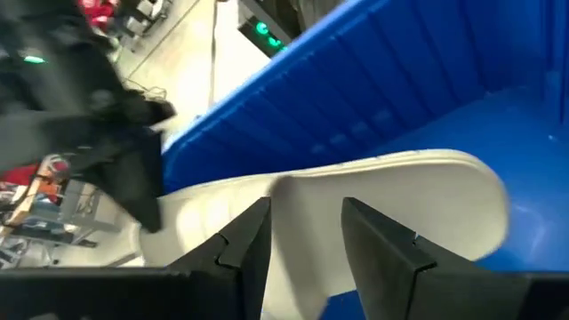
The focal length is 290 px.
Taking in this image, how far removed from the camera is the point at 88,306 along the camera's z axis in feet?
0.12

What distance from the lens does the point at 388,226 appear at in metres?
0.08

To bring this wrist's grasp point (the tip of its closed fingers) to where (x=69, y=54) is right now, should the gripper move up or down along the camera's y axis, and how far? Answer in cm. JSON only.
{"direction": "up", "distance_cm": 9.1}

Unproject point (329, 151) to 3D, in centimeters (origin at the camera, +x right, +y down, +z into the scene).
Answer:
(6.1, -1.6, 40.7)

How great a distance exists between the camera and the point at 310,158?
1.370ft

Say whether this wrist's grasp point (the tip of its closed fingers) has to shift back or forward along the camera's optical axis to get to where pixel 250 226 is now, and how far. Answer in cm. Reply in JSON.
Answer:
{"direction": "back", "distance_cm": 3.1}

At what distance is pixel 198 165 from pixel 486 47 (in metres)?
0.36

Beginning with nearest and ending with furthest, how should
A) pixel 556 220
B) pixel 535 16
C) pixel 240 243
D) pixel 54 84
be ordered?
pixel 240 243, pixel 54 84, pixel 535 16, pixel 556 220

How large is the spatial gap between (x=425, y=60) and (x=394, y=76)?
0.108ft

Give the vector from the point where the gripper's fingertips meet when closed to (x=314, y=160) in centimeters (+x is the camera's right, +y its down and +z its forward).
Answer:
(3.1, -2.2, 31.1)

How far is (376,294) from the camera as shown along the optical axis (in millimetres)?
77

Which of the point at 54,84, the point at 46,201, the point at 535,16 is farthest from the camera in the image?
the point at 46,201

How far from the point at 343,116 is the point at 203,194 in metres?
0.21

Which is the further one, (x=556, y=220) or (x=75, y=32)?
(x=556, y=220)

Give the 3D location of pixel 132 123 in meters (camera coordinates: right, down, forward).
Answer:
(-0.116, -0.030, 0.216)

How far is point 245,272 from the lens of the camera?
0.06m

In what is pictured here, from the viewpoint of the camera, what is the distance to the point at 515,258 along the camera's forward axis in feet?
0.88

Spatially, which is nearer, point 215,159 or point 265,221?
point 265,221

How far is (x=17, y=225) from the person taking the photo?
8.525 ft

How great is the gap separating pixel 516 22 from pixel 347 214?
0.859 feet

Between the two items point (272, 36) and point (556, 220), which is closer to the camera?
point (556, 220)

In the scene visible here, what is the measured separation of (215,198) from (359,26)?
7.63 inches

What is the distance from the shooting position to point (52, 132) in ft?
0.57

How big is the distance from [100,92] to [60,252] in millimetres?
4555

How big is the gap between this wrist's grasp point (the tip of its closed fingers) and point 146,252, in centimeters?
17.6

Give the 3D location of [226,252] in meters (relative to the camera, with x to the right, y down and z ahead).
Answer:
(-0.013, 0.020, 0.065)

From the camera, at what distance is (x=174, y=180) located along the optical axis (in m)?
0.38
